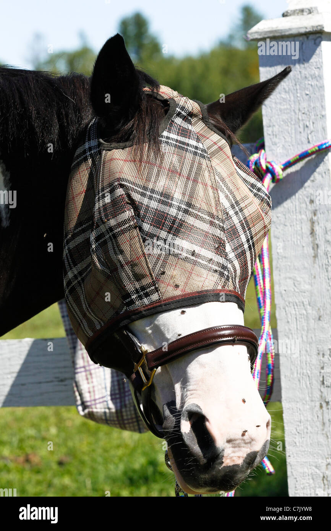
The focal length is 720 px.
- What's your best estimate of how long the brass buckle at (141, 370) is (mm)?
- 60 millimetres.
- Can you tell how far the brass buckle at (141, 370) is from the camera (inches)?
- 39.8 inches.
